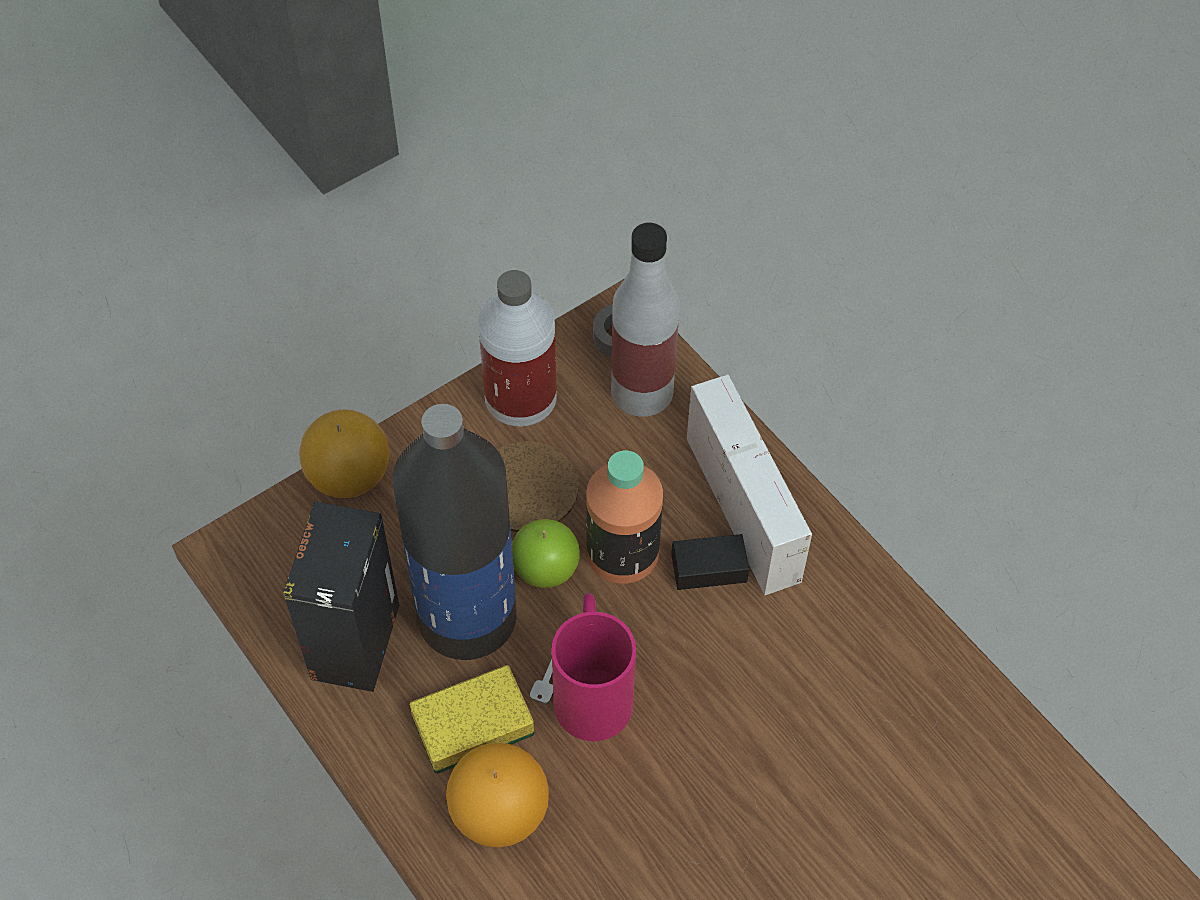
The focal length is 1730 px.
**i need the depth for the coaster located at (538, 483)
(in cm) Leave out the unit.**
160

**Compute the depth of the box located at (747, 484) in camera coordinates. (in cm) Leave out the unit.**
150

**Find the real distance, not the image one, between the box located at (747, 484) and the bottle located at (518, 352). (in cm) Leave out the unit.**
24

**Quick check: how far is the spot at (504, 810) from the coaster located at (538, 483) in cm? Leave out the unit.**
35

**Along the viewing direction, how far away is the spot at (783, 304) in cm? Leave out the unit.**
268

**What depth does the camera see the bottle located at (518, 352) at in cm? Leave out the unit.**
154

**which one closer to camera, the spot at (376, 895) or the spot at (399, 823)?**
spot at (399, 823)

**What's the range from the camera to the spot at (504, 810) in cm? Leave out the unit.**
136

